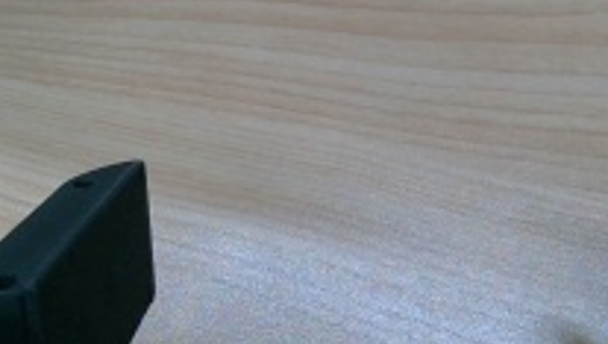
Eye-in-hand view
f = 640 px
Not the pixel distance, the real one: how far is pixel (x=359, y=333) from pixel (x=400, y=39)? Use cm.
It's about 5 cm.
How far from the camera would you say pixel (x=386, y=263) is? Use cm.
Estimated at 8 cm.
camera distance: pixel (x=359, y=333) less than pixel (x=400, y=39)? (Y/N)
Y
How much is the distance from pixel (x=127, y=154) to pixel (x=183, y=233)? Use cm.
I get 2 cm.
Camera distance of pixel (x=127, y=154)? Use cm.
I'd say 9 cm.
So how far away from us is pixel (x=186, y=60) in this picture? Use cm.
It's about 11 cm away.
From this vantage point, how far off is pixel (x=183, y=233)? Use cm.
Approximately 8 cm.
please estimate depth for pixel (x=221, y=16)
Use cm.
That's 11 cm.
